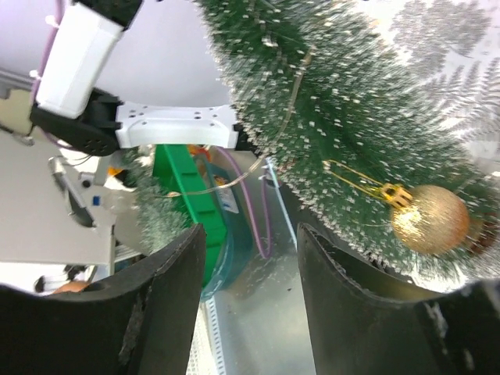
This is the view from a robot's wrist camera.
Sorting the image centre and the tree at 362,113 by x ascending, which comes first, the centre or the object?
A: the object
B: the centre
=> B: the centre
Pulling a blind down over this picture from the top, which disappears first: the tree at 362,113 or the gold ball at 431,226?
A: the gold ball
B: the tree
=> B: the tree
